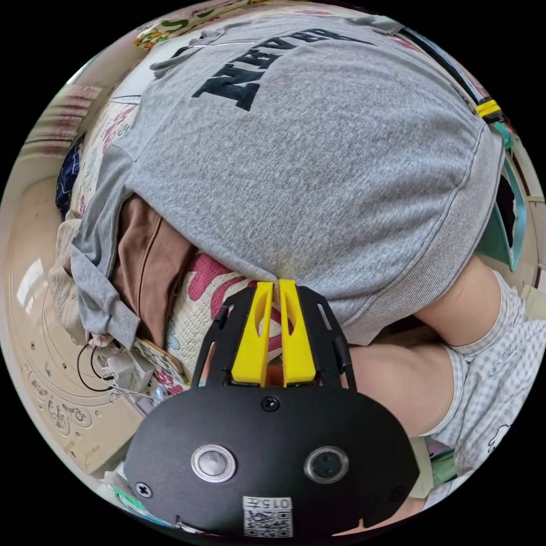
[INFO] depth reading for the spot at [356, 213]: 6.5 inches
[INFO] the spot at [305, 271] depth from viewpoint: 7.3 inches
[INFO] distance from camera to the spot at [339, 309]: 7.2 inches
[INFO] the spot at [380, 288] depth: 6.7 inches
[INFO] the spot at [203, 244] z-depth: 8.0 inches
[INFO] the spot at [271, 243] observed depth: 7.7 inches
